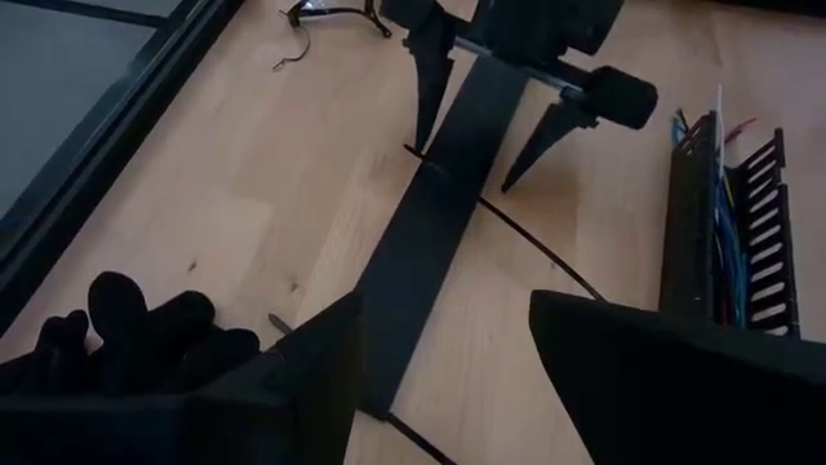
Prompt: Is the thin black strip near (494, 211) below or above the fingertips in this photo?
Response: In the photo, the thin black strip near (494, 211) is above the fingertips.

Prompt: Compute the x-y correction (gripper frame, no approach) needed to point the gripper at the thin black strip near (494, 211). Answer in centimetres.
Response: It's 4.6 cm right and 3.1 cm down in the gripper's frame.

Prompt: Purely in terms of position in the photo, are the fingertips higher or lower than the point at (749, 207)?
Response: The fingertips are lower in the photo.

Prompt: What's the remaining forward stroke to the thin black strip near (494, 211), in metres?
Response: The thin black strip near (494, 211): 0.194 m.

